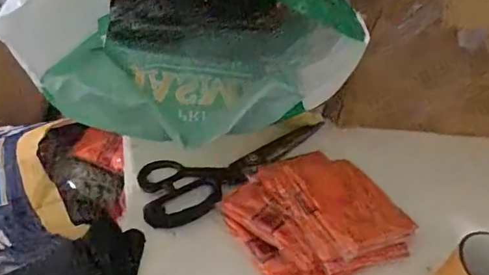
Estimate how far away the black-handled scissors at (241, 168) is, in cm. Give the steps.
Opposite edges: (140, 169), (323, 125)
Real span across the view ≈ 23.7 cm
Span in the image = sqrt((323 - 140)^2 + (169 - 125)^2) = 188 px
Focal length ≈ 480 px
Depth = focal length * real span / span in the image = 480 * 23.7 / 188 = 60.5 cm
